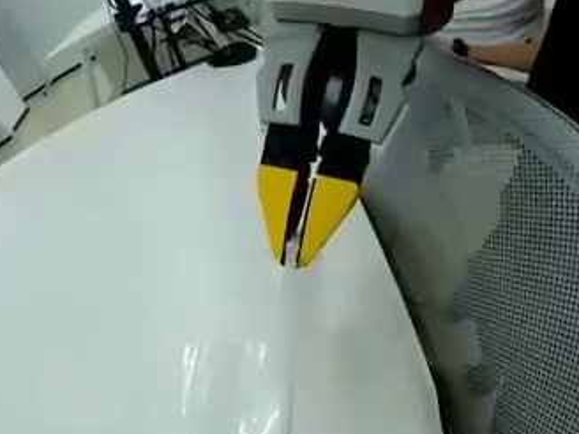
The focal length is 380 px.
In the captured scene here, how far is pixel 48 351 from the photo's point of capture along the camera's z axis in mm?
336

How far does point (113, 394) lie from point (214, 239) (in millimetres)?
188

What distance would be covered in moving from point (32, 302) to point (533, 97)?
564 mm

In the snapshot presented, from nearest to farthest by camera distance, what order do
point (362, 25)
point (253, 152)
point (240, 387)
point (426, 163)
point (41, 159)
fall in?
point (362, 25), point (240, 387), point (426, 163), point (253, 152), point (41, 159)

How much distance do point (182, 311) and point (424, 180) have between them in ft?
0.83

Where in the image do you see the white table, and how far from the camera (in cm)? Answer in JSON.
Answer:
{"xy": [59, 366], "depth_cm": 32.0}

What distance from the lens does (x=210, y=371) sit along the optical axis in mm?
287

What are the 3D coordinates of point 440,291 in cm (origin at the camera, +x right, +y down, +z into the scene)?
(13.0, 6.1, 29.9)

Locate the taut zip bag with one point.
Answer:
(286, 366)

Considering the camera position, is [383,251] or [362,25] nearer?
[362,25]

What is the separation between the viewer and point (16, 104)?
3.38m

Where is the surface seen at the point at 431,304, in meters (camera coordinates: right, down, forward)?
(0.124, 0.072, 0.302)

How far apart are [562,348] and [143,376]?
338mm

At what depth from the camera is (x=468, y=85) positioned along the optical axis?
0.26m

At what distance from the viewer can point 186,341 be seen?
1.021 feet

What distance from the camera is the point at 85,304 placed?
14.50 inches

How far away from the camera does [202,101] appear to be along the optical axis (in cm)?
61.1

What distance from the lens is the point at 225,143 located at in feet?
1.64

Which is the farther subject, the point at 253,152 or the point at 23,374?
the point at 253,152
